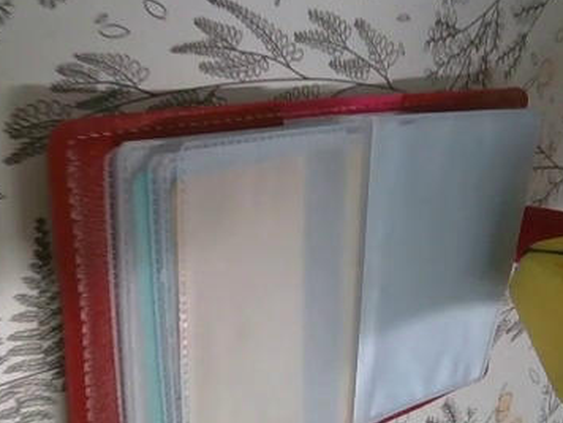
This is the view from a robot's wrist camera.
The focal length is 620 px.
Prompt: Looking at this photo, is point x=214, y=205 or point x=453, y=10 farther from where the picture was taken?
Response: Point x=453, y=10 is the more distant one.

